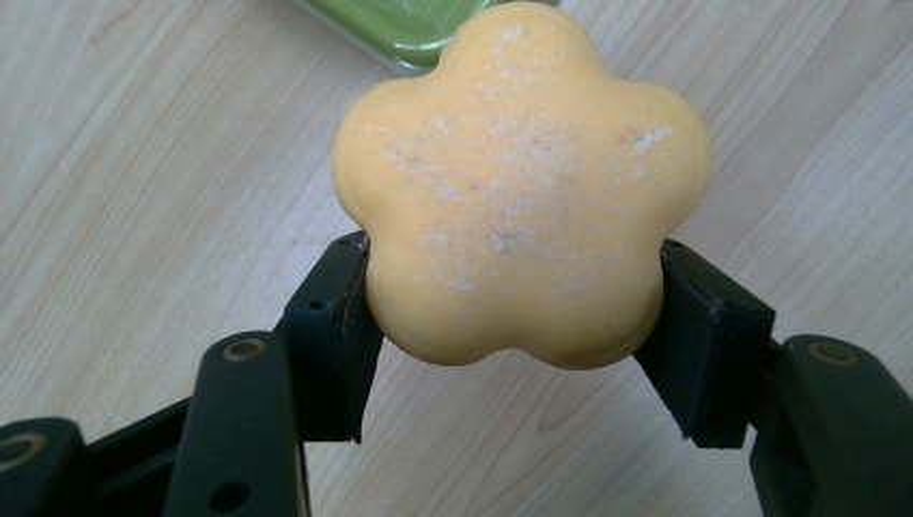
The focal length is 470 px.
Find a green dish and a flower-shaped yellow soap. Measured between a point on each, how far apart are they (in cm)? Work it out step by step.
Green dish: at (401, 29), depth ≈ 12.0 cm
Flower-shaped yellow soap: at (522, 164), depth ≈ 7.0 cm
Offset across the image ≈ 5.1 cm
Depth offset = 12.0 - 7.0 = 5.0 cm
Distance = √(offset across the image² + depth offset²) = √(5.1² + 5.0²) = 7.1 cm
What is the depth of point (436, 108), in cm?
7.1
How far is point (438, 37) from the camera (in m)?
0.120
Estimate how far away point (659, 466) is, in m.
0.176
